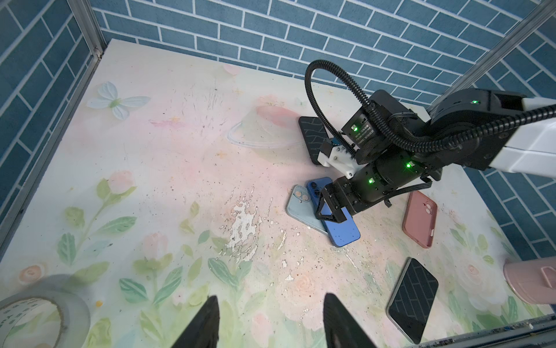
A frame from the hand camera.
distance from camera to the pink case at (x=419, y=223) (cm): 50.0
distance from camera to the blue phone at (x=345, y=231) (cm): 39.7
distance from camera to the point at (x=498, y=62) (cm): 65.8
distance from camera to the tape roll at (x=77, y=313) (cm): 24.4
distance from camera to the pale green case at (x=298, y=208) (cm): 42.0
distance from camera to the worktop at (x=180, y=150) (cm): 42.0
